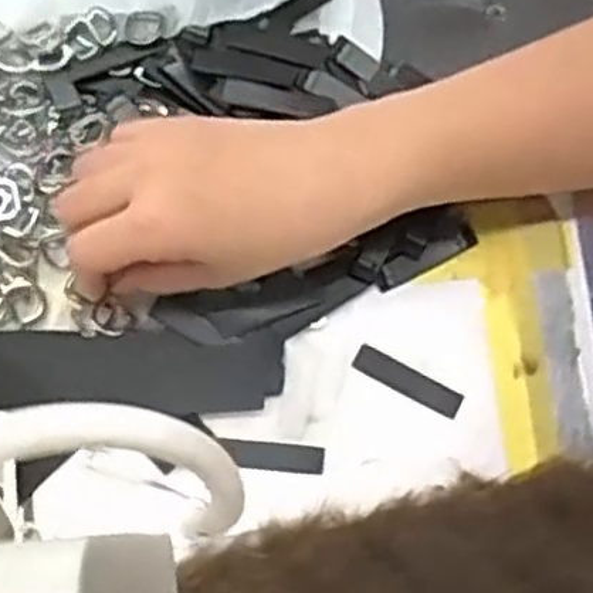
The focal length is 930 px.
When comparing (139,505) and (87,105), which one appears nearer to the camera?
(139,505)

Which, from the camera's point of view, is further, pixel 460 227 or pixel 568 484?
pixel 460 227

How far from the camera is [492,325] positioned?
430 mm

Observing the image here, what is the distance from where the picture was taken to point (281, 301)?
1.372 ft

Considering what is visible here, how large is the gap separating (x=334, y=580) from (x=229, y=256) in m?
0.139

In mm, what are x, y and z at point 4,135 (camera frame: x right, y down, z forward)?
(-139, -76, 448)

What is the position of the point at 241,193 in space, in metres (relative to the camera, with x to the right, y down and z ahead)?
(-0.021, -0.039, 0.365)

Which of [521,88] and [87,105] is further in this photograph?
[87,105]

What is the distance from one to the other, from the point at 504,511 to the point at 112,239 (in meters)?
0.198

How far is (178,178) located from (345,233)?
71 millimetres

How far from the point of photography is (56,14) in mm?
468

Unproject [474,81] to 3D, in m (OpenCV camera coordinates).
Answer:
(0.073, -0.087, 0.395)

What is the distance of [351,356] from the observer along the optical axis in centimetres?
42.5

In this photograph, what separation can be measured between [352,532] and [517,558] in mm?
70

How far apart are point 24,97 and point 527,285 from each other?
0.254 m

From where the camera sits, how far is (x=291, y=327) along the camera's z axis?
0.419 metres

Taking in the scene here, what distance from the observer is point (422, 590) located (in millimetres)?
373

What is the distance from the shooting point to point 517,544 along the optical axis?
38.4 cm

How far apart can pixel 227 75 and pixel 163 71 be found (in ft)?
0.105

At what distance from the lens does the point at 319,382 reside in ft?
1.378

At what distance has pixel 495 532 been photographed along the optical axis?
38.6 cm
